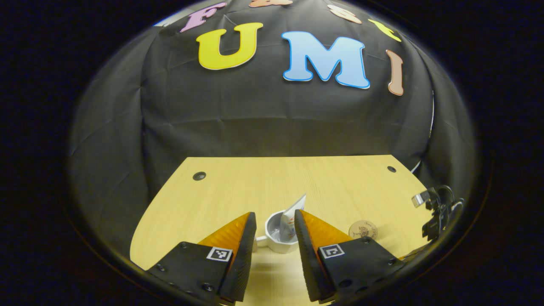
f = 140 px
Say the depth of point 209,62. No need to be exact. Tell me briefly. About 440 millimeters from the camera.
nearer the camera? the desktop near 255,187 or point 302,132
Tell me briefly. Should be the desktop near 255,187.
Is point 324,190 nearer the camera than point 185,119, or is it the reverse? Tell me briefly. Point 324,190, it seems.
